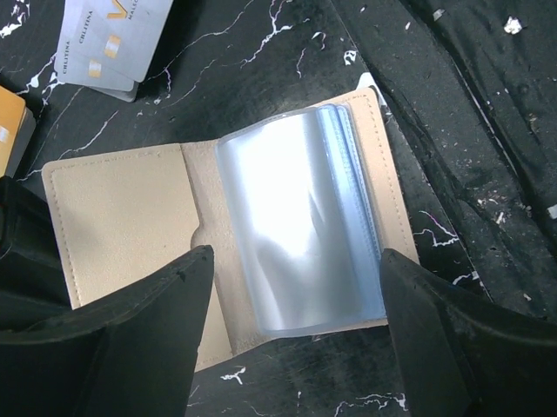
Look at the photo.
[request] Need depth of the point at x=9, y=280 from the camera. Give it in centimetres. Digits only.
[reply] 15.9
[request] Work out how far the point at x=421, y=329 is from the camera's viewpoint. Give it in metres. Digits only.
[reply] 0.098
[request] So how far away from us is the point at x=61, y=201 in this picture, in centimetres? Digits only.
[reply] 16.1
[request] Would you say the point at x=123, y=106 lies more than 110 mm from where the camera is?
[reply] yes
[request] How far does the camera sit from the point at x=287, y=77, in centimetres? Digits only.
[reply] 18.2
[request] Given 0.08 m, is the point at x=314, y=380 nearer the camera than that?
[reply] no
